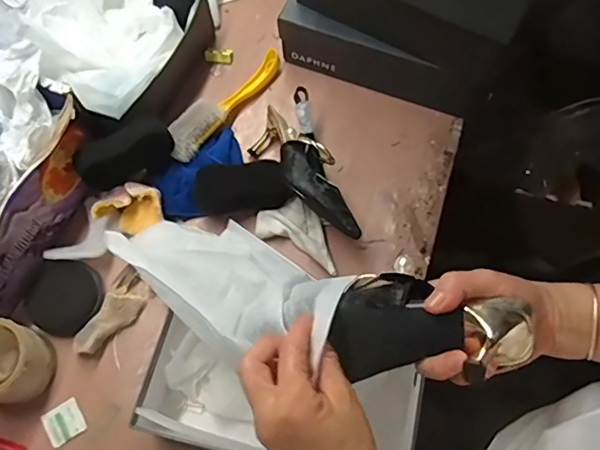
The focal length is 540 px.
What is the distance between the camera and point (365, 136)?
794mm

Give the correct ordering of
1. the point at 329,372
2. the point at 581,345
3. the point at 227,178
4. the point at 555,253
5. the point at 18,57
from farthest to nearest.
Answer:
the point at 555,253 → the point at 227,178 → the point at 18,57 → the point at 581,345 → the point at 329,372

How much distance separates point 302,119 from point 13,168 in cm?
37.0

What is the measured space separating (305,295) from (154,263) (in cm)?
18.5

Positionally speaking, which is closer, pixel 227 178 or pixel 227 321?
pixel 227 321

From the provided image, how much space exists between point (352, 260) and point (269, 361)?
0.363 metres

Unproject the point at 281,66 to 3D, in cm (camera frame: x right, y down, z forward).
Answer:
(-2.8, -24.7, 83.7)

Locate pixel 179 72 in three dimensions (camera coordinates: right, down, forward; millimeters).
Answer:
(-185, -234, 819)

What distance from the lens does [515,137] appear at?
110.2 cm

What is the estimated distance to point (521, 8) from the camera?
1.811 ft

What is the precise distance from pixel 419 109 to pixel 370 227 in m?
0.211

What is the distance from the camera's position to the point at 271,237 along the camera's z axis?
2.350ft

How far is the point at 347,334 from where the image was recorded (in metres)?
0.400

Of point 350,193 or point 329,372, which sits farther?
point 350,193

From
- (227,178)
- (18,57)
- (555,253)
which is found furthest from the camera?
(555,253)

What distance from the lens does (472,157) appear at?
109.1 cm

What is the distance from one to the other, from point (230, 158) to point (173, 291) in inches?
12.08

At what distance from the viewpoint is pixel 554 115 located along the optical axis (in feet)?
3.602

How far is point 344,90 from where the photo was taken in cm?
82.2

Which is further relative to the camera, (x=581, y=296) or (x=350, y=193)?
(x=350, y=193)

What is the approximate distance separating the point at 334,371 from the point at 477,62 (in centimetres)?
85.8

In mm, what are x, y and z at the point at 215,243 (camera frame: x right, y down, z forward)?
(-87, 19, 549)

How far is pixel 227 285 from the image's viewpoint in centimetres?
48.6
